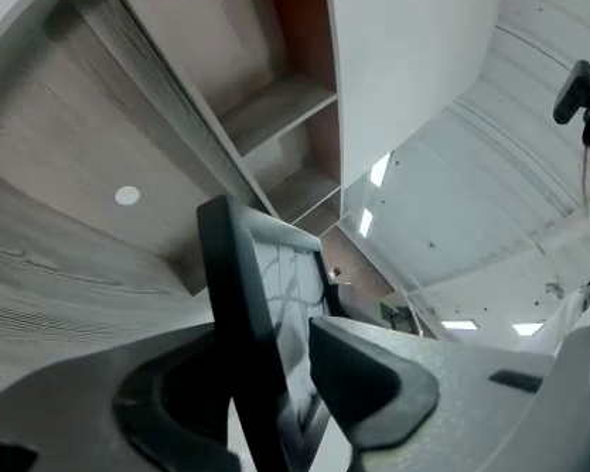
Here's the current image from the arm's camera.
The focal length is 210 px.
Question: Which one is closer up, the point at 447,272 or the point at 408,85? Tell me briefly.
Answer: That's the point at 408,85.

Question: what's the real distance the point at 351,267 to the point at 153,225
Tell me briefly.
Answer: Just about 565.2 centimeters.

Question: Please identify which of the point at 372,209 and the point at 153,225 is nearest the camera. Tell me briefly.
Answer: the point at 153,225

Question: So how far away from us is the point at 351,267 in this picture? Tell me briefly.
Answer: The depth is 566.8 centimeters.

Question: In this image, is the point at 326,216 over 200 centimeters away from the camera? Reply YES or NO.
Answer: NO.

Question: Say how far the point at 224,228 is from the point at 447,272. Tell me briefly.
Answer: Around 416.2 centimeters.

Question: Measure the straight-line distance from the point at 408,85 to the point at 326,216. Tell me briefly.
Answer: Best guess: 54.1 centimeters.

Question: how far away is the point at 224,228 from the camera in this shot
Tell me briefly.
Answer: Roughly 9.1 centimeters.

